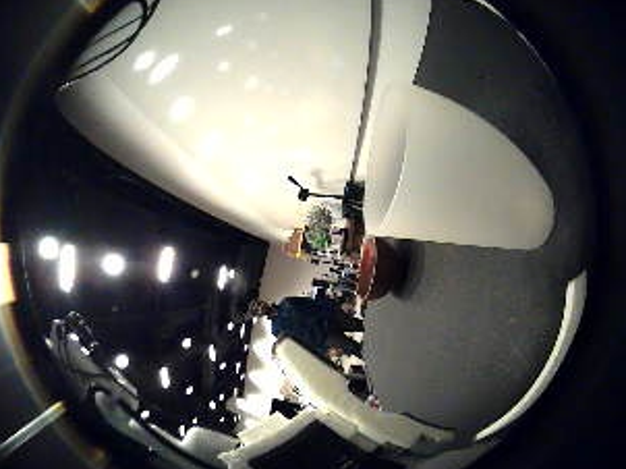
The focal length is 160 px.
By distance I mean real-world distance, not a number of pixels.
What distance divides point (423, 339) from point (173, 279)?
4.302m

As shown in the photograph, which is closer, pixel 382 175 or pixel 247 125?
pixel 382 175

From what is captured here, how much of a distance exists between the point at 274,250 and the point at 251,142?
6.483 metres

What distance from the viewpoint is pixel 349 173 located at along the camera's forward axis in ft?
3.272

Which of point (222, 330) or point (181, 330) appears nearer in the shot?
point (181, 330)

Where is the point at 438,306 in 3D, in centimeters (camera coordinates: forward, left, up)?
(20.5, -20.6, -12.1)

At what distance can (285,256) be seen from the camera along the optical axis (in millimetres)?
6928

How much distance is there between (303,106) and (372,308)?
86.7 cm

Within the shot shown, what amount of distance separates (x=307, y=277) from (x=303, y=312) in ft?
16.570

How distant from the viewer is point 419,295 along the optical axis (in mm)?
272

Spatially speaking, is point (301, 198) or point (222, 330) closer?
point (301, 198)

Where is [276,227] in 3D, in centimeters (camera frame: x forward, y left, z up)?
(330.3, 76.8, 14.9)

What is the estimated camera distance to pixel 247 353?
570.6cm

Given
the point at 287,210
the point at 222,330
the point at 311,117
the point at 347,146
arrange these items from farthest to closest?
the point at 222,330
the point at 287,210
the point at 347,146
the point at 311,117

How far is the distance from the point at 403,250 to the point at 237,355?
293.53 inches

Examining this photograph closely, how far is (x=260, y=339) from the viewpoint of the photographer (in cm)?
583.1

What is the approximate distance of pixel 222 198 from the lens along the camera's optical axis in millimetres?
2026

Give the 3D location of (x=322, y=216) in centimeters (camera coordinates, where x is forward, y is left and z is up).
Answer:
(155.8, -9.3, 17.3)

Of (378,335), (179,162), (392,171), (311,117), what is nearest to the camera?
(392,171)

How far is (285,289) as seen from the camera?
6.655 m

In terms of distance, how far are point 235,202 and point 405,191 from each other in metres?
2.398

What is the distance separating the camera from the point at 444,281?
0.206 metres

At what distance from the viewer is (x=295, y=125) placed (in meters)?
0.670
